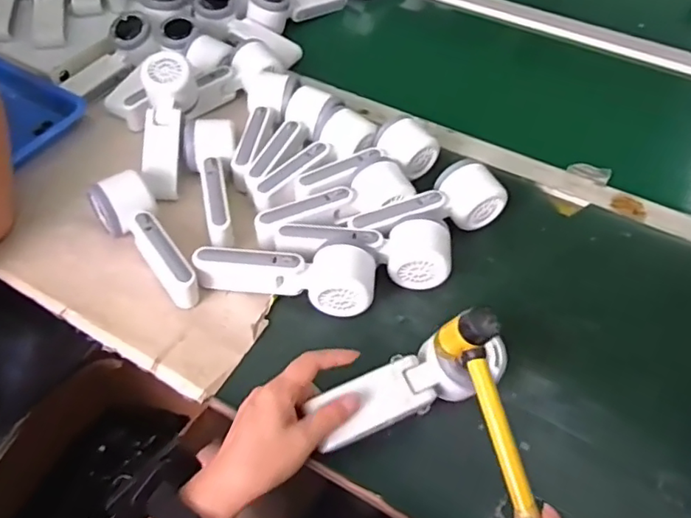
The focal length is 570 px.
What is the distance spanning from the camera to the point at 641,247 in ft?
2.082

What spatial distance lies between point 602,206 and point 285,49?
1.471 feet

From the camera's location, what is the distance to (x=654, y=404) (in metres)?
0.513

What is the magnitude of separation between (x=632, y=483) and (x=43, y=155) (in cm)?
66.5

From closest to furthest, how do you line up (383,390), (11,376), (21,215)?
(383,390), (21,215), (11,376)

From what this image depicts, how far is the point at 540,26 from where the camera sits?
39.03 inches

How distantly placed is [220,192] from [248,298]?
4.53 inches

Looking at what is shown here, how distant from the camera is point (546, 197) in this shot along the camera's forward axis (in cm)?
66.5

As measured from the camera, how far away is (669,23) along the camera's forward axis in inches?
43.04

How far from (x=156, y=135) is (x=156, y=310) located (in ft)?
0.670

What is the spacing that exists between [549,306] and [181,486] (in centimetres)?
37.4

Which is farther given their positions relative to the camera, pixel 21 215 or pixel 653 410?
pixel 21 215

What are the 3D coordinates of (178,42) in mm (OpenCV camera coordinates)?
(-218, -281, 730)

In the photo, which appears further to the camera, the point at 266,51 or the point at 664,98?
the point at 664,98

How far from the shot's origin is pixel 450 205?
600 millimetres

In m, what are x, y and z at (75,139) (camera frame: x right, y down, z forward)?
(-0.326, -0.144, 0.663)

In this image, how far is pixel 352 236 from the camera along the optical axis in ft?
1.801

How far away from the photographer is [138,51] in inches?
28.86

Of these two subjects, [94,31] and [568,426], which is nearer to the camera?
[568,426]

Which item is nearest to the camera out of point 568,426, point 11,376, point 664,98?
point 568,426

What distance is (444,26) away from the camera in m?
1.047

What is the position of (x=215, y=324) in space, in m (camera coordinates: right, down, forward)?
(-0.122, 0.061, 0.521)

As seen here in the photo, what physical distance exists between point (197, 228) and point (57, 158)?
199mm
